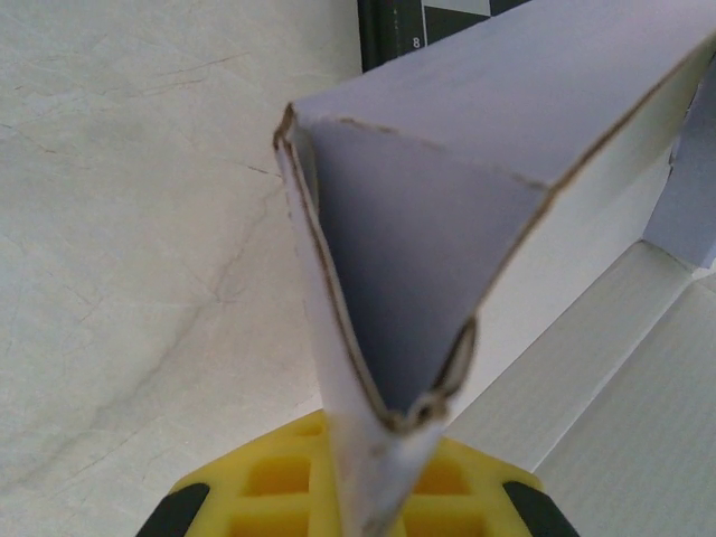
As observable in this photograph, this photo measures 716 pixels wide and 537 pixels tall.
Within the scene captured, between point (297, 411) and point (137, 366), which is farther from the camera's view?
point (297, 411)

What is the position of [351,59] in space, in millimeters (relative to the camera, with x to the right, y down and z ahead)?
(0, -118, 245)

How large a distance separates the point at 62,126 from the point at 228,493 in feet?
0.66

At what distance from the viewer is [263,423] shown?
0.710 ft

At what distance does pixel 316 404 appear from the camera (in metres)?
0.23

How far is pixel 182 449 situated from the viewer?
20.3cm

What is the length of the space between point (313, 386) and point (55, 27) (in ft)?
0.68

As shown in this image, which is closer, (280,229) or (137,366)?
(137,366)

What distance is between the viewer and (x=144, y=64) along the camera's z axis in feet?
0.69

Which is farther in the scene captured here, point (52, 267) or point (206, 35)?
point (206, 35)

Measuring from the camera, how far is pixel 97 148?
0.20 meters

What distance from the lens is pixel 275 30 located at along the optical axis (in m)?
0.23

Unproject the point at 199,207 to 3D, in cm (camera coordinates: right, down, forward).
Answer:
(-7.4, -3.0, 21.3)

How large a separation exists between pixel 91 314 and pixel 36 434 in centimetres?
5.4

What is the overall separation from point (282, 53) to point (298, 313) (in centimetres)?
13.8

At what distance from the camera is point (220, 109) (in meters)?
0.22

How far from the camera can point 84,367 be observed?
19.2cm

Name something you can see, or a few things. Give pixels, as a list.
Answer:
- box [446,201]
